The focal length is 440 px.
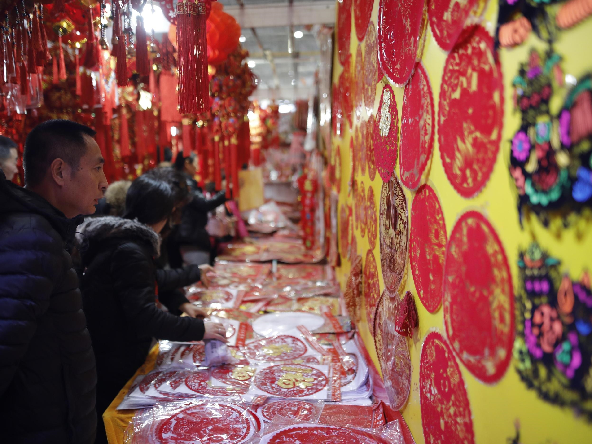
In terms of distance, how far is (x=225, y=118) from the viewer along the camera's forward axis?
4195 millimetres

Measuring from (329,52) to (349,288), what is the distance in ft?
6.68

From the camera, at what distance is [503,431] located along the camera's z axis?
2.42 ft

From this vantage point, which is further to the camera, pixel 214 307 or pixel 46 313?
pixel 214 307

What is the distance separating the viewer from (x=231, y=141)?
14.9 ft

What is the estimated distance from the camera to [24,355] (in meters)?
1.06

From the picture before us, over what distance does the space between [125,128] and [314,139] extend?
1.99 meters

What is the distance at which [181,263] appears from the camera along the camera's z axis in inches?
155

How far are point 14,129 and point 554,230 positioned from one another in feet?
13.3

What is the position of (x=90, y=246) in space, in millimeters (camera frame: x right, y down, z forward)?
(-806, 96, 1712)

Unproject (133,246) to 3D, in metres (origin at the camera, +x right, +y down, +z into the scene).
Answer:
(-0.63, 0.10, 1.69)

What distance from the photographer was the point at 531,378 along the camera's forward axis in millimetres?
649

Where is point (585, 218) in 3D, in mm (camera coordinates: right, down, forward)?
(332, -4, 520)

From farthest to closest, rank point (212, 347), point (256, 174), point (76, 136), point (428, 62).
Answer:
point (256, 174) > point (212, 347) > point (76, 136) > point (428, 62)

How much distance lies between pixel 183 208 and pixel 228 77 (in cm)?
125

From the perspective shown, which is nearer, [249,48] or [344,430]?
[344,430]

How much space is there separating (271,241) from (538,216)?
4.76 m

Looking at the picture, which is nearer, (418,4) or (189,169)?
(418,4)

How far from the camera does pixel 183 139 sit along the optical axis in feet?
12.6

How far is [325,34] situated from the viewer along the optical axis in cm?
352

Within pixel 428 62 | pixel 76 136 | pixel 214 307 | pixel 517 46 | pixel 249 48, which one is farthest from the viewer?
pixel 249 48

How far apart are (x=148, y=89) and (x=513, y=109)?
312 cm

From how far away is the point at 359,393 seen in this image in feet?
5.22
